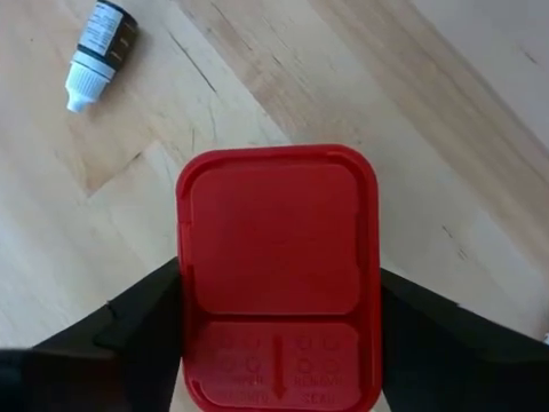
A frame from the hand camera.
### Looking through the gripper camera, what's the vertical distance between the gripper's aim line and the red lid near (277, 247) in centimetres?
up: 1.8

